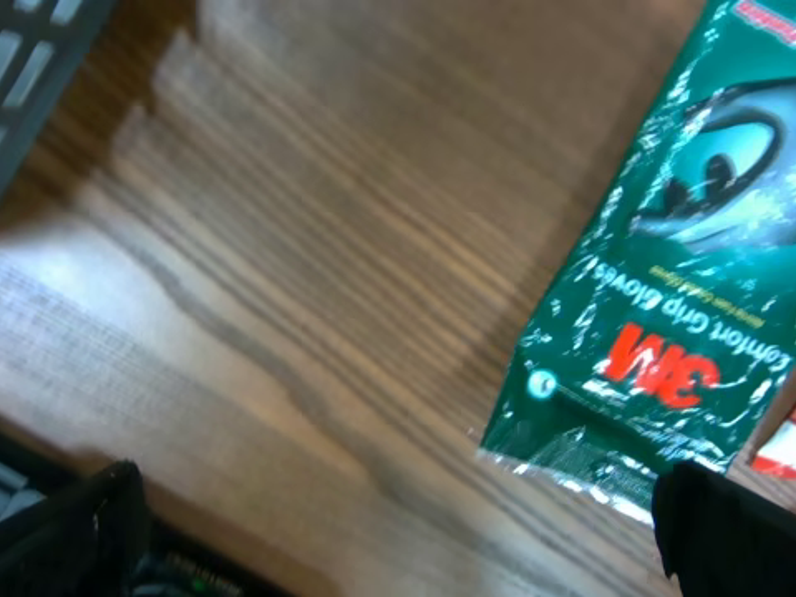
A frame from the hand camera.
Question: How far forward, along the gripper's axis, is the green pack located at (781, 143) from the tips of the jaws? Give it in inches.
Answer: approximately 7.0 inches

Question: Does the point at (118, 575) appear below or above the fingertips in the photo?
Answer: below

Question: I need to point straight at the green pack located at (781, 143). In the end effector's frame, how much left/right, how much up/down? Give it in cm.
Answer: right by 16.9 centimetres, up by 3.0 centimetres

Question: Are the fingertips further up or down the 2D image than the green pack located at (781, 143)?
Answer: down

